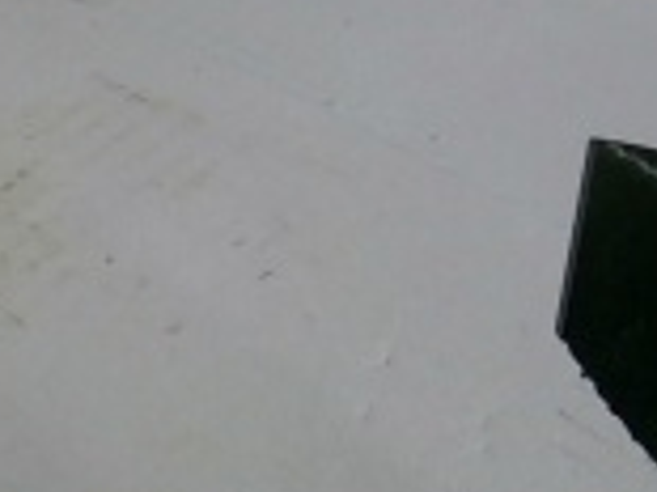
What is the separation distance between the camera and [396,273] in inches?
10.52

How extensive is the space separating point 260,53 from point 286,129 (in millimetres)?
49

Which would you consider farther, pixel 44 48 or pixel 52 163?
pixel 44 48

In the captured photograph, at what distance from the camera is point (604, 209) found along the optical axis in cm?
11.4

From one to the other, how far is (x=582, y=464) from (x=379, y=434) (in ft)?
0.154

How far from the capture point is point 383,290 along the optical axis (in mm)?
261

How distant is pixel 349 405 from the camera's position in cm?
23.1

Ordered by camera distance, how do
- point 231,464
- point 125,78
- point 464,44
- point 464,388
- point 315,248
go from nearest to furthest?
point 231,464 → point 464,388 → point 315,248 → point 125,78 → point 464,44

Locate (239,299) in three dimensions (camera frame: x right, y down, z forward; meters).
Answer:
(-0.025, 0.015, 0.252)

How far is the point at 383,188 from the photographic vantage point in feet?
0.965

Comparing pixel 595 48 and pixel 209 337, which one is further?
pixel 595 48

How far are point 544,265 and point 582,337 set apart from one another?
15.8 cm

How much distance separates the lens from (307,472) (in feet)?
0.705

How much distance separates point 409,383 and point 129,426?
0.071m

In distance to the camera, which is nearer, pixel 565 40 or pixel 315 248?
pixel 315 248

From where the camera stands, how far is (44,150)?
28.9 centimetres

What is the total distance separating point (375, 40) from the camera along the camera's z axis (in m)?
0.359

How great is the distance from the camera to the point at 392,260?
0.271 m

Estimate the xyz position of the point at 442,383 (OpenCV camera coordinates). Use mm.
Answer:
(28, 35, 240)

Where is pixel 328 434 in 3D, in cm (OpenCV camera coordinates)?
(-0.1, 4.5, 22.4)

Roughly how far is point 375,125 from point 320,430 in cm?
12.9

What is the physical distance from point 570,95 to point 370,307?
13.3 centimetres

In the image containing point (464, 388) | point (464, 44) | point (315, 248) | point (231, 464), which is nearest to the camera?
point (231, 464)
